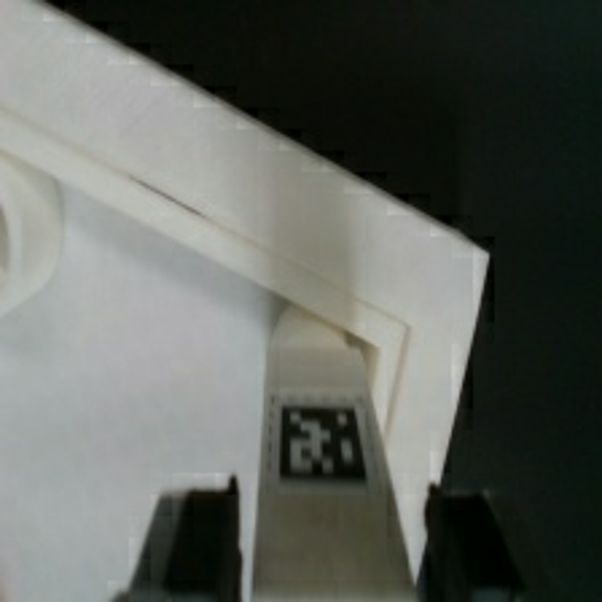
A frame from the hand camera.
Checking the spot at pixel x=444, y=439 against the spot at pixel x=490, y=444, the farther from the camera turns out to be the spot at pixel x=490, y=444.
The spot at pixel x=458, y=49 is at a depth of 15.9 centimetres.
The depth of the spot at pixel x=471, y=334 is 14.4 centimetres.
The real-world distance between the spot at pixel x=455, y=114 and the spot at pixel x=458, y=49 is approximately 1.3 centimetres.
